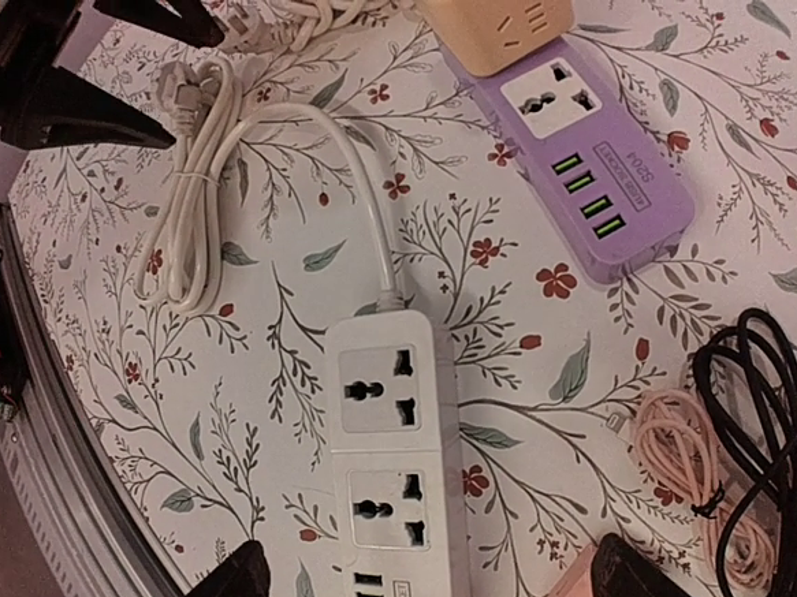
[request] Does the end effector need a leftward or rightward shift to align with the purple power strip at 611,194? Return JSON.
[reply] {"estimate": "right"}
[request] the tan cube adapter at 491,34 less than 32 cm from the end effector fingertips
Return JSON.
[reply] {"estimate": true}
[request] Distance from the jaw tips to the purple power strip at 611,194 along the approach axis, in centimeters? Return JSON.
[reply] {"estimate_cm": 11.0}
